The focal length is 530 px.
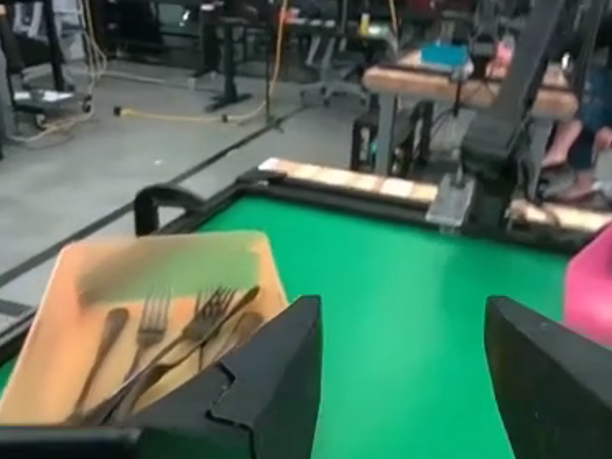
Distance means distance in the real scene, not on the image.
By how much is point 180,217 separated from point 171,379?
12.12 inches

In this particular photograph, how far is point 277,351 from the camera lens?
0.080 metres

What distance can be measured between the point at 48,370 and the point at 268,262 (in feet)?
0.669

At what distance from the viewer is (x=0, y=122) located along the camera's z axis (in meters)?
3.456

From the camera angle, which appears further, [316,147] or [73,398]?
[316,147]

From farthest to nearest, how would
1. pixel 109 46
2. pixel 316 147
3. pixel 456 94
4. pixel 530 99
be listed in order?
pixel 109 46, pixel 316 147, pixel 456 94, pixel 530 99

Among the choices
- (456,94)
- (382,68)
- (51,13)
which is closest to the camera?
(456,94)

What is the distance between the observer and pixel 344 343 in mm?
494

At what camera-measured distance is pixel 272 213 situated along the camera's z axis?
0.760 metres

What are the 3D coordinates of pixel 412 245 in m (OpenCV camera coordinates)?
(0.138, 0.021, 0.681)

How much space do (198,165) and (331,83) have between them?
225.4cm

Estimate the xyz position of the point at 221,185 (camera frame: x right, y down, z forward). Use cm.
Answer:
(-47.4, -25.3, 310.1)

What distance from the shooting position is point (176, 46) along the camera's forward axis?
562.2 cm

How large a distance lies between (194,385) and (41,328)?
0.378 meters

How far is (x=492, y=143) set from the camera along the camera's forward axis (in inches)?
25.80

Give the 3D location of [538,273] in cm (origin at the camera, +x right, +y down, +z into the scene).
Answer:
(28.2, 5.4, 62.2)

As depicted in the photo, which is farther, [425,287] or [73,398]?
[425,287]

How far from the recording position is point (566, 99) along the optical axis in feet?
6.314

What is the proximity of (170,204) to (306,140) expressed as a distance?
3.200 meters

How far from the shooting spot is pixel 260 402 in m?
0.065

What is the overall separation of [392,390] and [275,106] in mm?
4532

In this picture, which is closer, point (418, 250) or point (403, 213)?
point (418, 250)

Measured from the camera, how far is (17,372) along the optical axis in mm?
341
